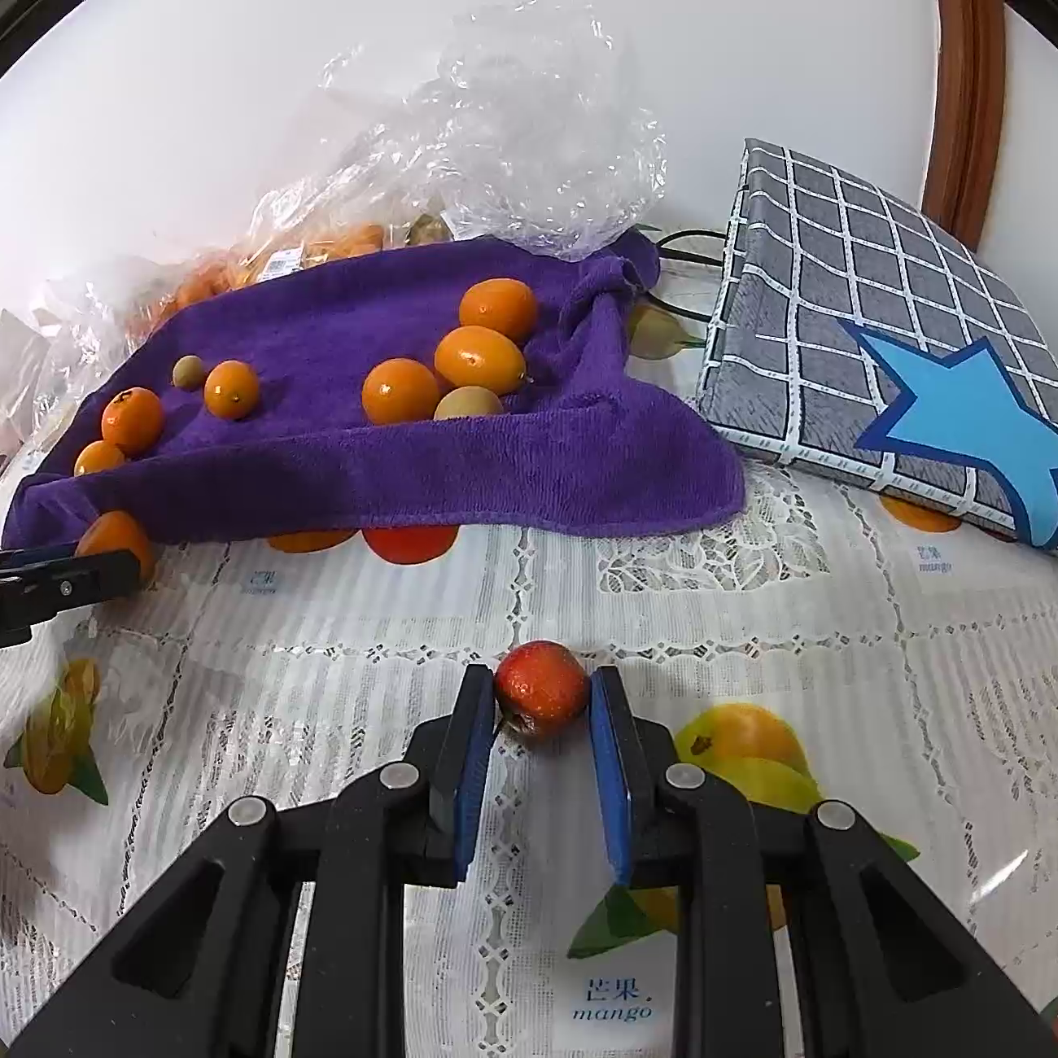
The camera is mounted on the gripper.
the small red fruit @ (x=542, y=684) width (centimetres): 2.1
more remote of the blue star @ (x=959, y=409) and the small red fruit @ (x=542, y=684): blue star
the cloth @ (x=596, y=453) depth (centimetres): 14.5
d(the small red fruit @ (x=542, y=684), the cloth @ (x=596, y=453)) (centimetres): 7.0
